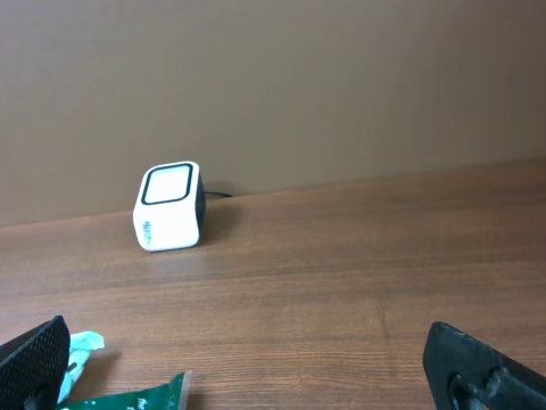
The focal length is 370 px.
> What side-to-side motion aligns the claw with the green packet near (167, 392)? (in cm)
6.2 cm to the left.
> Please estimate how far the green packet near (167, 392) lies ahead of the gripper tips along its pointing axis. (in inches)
About 5.0 in.
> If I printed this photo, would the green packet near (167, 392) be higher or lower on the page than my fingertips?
Lower.
